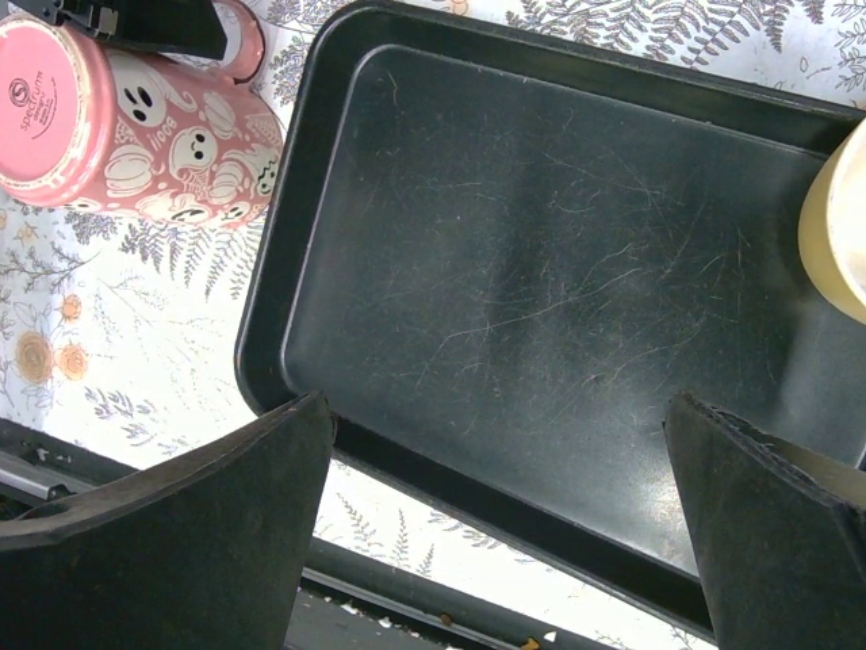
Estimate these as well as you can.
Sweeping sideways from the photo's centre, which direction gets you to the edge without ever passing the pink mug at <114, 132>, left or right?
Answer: right
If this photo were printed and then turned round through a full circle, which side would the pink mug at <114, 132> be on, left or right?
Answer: left
